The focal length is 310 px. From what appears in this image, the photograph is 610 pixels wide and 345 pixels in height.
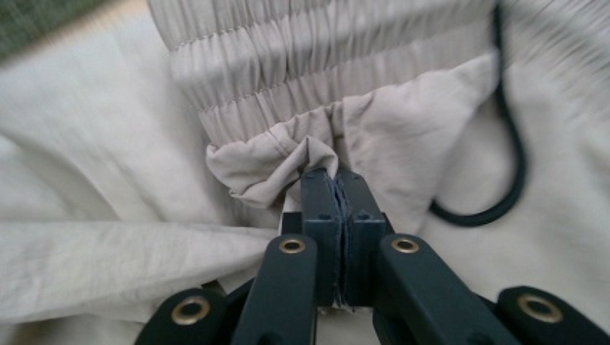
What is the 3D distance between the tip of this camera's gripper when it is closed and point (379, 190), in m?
0.054

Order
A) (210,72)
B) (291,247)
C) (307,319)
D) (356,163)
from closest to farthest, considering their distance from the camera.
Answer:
1. (307,319)
2. (291,247)
3. (210,72)
4. (356,163)

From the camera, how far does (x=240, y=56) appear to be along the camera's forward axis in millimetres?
147

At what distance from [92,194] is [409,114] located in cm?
17.5

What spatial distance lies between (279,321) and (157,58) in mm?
191

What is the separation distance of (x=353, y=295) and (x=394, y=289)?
20 millimetres

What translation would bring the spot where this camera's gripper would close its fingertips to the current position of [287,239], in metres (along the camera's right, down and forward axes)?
(-0.013, 0.009, -0.040)

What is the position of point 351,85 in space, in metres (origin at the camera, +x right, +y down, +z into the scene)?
(0.026, -0.049, 0.175)

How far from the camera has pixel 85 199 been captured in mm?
170

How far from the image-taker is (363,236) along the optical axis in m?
0.077

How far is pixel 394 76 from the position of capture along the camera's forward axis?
0.179m

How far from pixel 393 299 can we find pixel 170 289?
88 mm

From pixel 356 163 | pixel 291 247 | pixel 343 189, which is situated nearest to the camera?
pixel 291 247

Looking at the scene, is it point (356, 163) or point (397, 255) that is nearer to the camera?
point (397, 255)

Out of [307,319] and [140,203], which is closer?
[307,319]

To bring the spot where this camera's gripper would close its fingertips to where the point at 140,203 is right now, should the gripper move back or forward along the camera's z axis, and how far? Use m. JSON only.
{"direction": "forward", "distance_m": 0.054}

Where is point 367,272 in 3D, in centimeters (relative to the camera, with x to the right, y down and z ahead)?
(1.6, 2.5, 7.9)

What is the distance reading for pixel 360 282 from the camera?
0.261 feet

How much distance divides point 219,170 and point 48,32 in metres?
0.155

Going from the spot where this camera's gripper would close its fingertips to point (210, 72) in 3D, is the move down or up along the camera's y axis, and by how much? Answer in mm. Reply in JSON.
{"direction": "up", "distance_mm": 50}

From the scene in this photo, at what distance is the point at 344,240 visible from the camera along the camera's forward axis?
0.081 metres

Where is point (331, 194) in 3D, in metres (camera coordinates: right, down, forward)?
(0.008, 0.007, 0.094)

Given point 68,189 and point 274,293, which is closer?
point 274,293

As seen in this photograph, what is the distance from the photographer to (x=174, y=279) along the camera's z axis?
0.118 metres

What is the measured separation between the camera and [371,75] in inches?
6.93

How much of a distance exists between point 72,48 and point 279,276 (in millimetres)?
216

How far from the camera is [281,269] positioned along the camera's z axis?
0.205 ft
